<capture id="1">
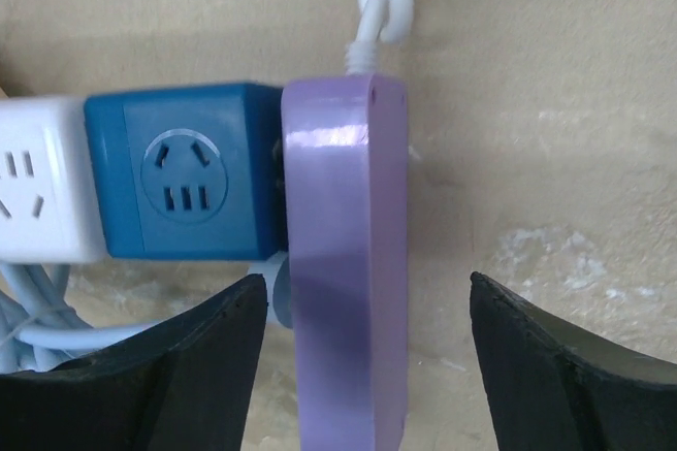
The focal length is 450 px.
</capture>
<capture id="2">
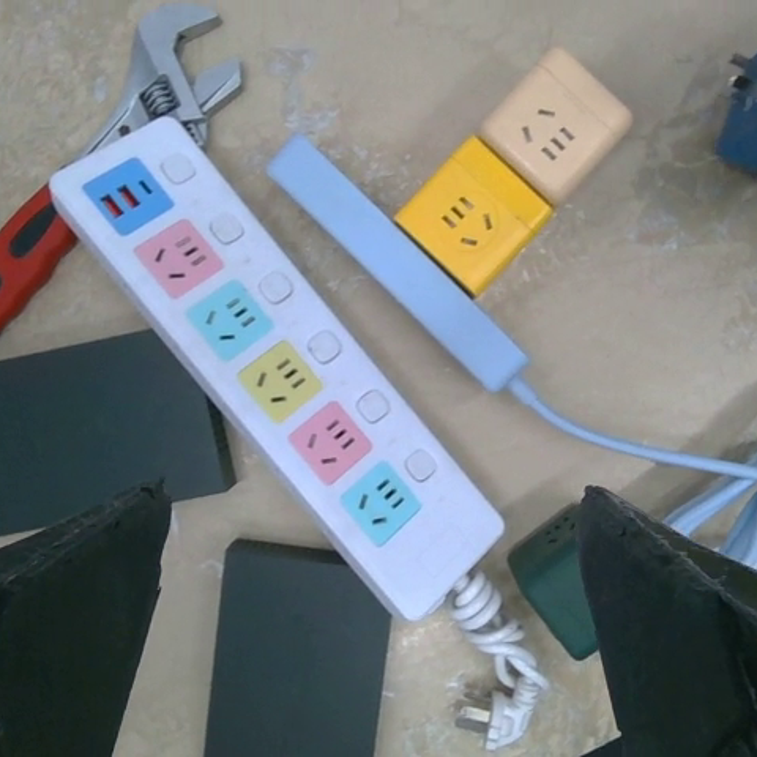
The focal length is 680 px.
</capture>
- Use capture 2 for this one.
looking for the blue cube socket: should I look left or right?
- Left
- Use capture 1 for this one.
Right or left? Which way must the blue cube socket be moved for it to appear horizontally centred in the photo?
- Right
